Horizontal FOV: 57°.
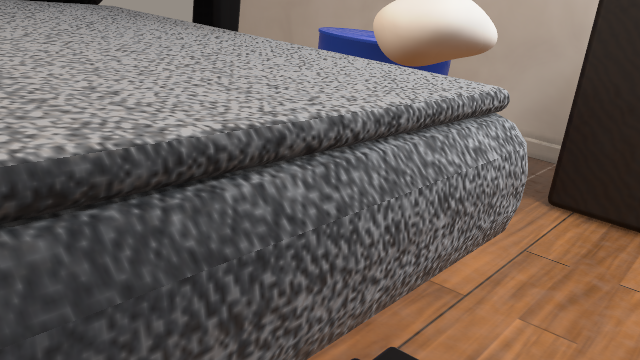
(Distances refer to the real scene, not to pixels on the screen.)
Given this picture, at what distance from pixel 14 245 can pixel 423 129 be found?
0.26 m

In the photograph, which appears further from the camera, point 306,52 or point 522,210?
point 522,210

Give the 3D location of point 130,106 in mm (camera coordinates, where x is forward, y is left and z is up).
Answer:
(251, 80, 31)

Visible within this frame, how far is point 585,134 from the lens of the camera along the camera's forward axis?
79.65 inches

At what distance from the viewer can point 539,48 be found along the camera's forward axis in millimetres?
2808

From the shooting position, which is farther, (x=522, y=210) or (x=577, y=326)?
(x=522, y=210)

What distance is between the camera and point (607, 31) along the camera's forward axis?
1927 mm

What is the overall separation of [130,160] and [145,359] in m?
0.07

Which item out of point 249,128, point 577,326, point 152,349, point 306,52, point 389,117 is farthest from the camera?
point 577,326

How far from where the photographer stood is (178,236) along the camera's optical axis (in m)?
0.21

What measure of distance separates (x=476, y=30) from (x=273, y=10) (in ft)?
8.85

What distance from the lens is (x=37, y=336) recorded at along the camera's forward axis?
16.0cm

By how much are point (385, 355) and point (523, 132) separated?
92.10 inches

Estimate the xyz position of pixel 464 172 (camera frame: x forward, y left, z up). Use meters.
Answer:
(0.372, -0.091, 0.005)

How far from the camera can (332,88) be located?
361 mm

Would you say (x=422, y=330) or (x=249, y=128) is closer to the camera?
(x=249, y=128)

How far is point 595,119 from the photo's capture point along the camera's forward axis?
199.5 cm

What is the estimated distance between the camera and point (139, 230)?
0.20 metres

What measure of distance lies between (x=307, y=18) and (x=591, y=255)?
93.67 inches

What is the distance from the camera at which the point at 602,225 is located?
2.02 m

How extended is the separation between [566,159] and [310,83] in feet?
6.28

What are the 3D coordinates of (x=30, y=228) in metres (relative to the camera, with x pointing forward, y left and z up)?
(0.176, 0.086, -0.014)

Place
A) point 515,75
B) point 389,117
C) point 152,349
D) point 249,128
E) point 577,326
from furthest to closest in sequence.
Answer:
point 515,75 → point 577,326 → point 389,117 → point 249,128 → point 152,349
